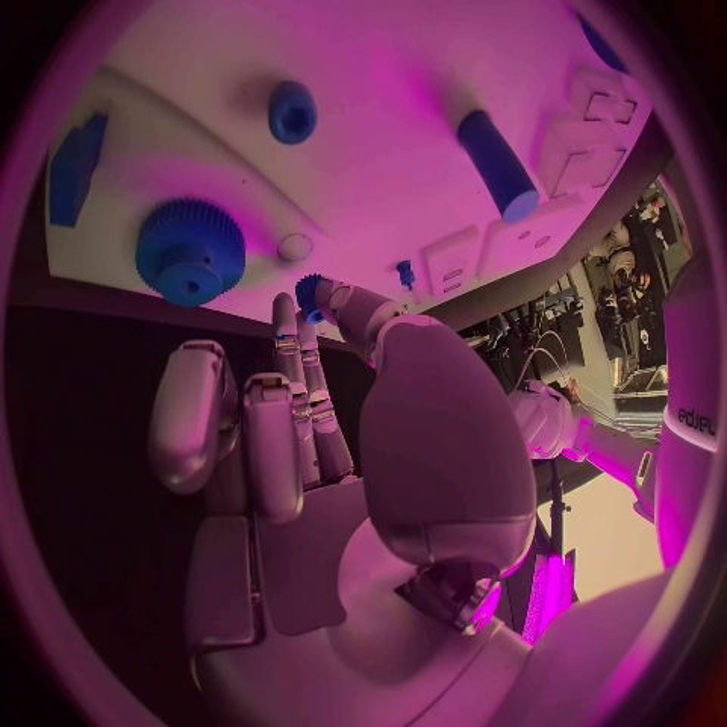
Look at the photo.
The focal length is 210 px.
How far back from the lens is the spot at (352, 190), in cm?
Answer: 9.4 cm
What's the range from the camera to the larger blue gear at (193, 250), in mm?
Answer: 74 mm
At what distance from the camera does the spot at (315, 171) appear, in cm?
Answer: 7.8 cm
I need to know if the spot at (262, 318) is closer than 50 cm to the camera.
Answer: yes
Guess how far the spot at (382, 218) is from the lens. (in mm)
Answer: 120 mm
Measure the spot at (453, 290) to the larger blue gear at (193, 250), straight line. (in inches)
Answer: 10.9 in
